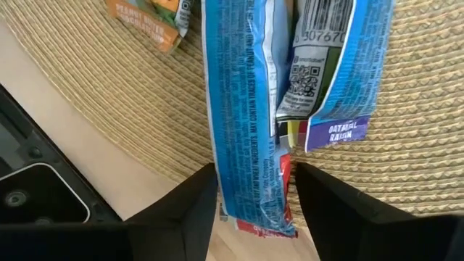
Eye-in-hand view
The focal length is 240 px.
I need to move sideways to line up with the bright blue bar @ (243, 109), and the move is 0.3 inches to the left.
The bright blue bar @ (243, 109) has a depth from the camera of 3.2 inches.
